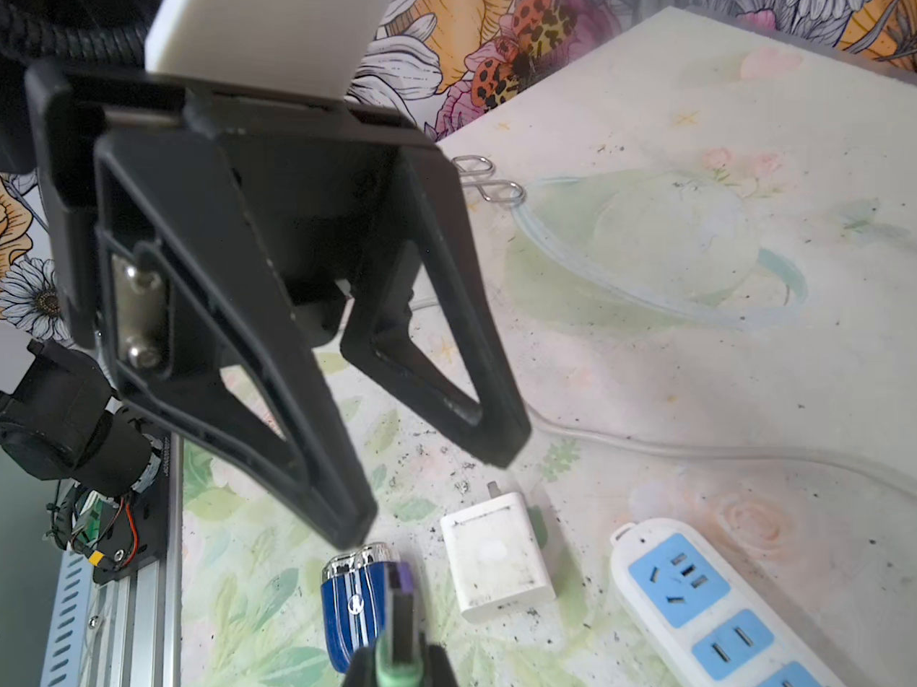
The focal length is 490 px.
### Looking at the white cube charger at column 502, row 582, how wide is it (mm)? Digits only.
53

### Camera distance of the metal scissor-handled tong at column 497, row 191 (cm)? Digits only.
53.2

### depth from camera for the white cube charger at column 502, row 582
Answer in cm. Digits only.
27.7

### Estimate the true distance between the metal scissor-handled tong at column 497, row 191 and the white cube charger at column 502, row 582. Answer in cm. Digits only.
40.0

